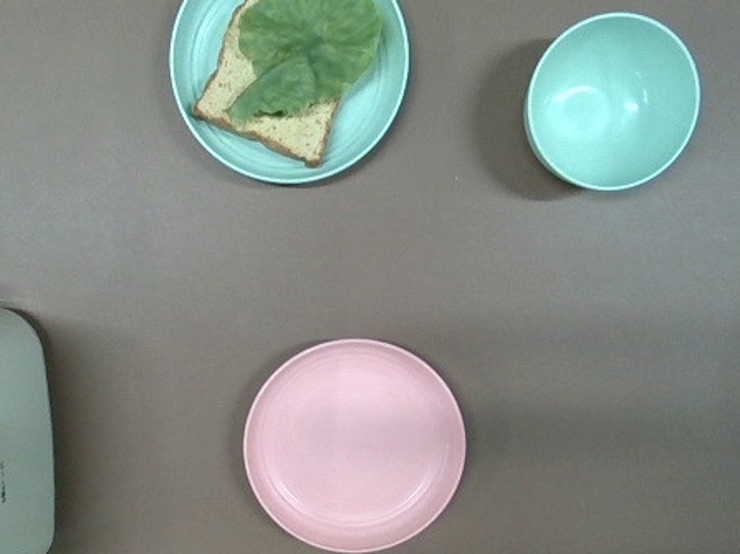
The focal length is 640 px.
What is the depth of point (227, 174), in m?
0.568
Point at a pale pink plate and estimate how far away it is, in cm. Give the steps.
Position in the image: (356, 442)
Edges: (244, 446), (466, 446)
Apparent size = 466 - 244 = 222 px
Physical size ≈ 20.2 cm
Depth = focal length × physical size / apparent size = 640 × 20.2 / 222 = 58.2 cm
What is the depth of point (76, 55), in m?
0.557
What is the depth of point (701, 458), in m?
0.592
